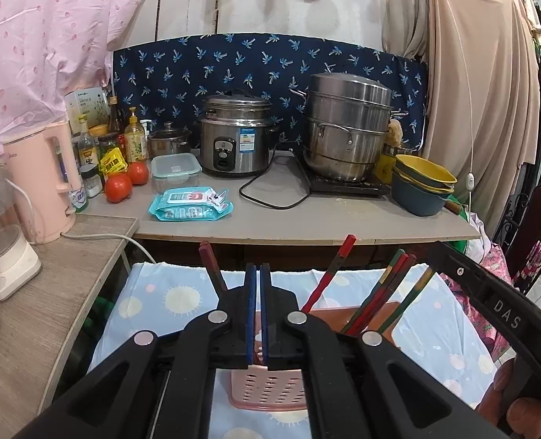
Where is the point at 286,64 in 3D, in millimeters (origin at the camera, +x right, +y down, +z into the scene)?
(74, -621, 815)

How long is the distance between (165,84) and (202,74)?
16.9cm

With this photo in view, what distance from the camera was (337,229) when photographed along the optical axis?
1.894 ft

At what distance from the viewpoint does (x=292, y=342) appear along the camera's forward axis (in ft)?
0.237

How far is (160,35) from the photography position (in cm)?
76.7

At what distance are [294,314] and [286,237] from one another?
452 mm

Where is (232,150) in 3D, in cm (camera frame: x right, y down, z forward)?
(-11.6, -20.9, 70.5)

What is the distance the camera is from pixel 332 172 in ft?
2.343

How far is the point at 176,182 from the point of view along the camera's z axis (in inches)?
24.36

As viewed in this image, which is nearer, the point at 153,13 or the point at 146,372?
the point at 146,372

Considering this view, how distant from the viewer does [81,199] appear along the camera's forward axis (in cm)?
51.7

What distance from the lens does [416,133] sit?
88.3 centimetres

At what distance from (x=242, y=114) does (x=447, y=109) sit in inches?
36.41

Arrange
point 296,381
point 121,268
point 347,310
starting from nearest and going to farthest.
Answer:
point 296,381, point 347,310, point 121,268

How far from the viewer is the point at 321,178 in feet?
2.385

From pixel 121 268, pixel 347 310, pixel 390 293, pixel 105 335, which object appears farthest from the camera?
pixel 121 268

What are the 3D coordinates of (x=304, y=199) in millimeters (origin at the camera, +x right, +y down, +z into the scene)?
(100, -58, 695)

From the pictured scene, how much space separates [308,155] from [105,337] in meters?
0.726

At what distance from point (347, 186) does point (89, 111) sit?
997 millimetres

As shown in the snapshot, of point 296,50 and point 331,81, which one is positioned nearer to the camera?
point 331,81

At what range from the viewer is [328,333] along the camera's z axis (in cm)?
7.1

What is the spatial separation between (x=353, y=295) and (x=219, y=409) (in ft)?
1.023

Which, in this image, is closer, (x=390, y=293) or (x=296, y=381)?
(x=296, y=381)
